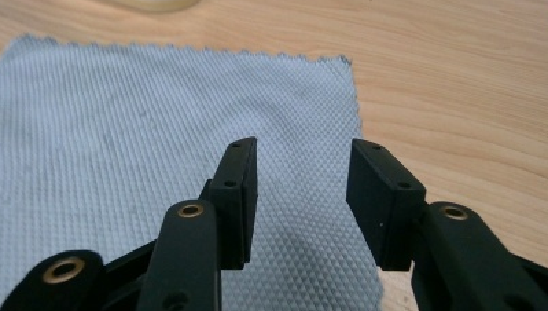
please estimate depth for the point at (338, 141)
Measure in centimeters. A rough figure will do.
Approximately 17 centimeters.
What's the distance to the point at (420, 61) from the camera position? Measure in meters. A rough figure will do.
Depth: 0.21 meters.
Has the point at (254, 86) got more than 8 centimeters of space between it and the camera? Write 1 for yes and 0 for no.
1
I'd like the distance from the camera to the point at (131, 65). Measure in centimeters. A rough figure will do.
It's roughly 20 centimeters from the lens.
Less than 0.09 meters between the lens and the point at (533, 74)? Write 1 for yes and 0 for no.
0
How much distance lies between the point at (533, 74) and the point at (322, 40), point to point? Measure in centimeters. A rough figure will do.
~15 centimeters
